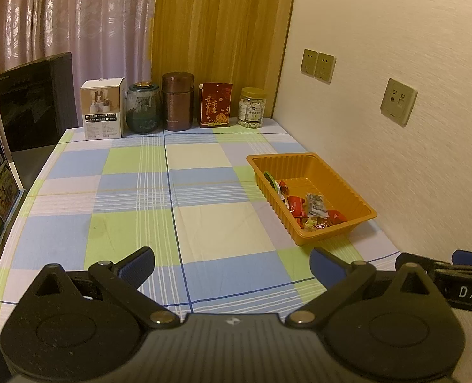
The straight-line distance between the white box at column 104, row 108 and the orange plastic tray at column 358, row 200 is 29.8 in.
The z-distance from the camera to the orange plastic tray at column 358, row 200 is 19.3 in.
Taking the white box at column 104, row 108 as the reference, the red box at column 215, row 103 is farther away by 6.2 in.
The brown canister at column 177, row 100 and the red box at column 215, row 103 are 5.3 in apart.
Between the brown canister at column 177, row 100 and the spot at pixel column 399, row 291, the one more in the foreground is the spot at pixel column 399, row 291.
The camera depth at the spot at pixel column 321, row 135 is 27.8 in.
